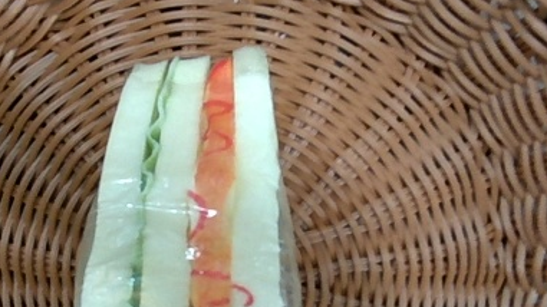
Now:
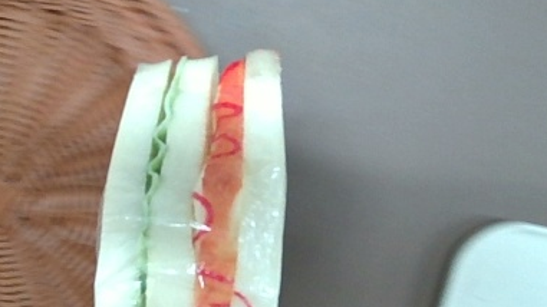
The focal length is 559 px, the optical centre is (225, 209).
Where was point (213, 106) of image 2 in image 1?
moved
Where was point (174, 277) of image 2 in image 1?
moved
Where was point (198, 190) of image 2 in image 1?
moved
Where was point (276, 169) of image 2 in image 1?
moved
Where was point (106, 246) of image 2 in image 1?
moved
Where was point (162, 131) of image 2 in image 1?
moved
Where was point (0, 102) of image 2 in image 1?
[288, 153]
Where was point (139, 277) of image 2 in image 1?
moved
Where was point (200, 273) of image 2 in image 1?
moved
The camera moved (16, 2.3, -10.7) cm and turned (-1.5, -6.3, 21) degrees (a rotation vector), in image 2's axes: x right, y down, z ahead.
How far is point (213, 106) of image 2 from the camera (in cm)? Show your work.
Same point in image 1: it moved, so can't triangulate
Depth by eye ≈ 15.9 cm
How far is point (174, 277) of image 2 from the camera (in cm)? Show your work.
Same point in image 1: it moved, so can't triangulate
Depth by eye ≈ 13.6 cm
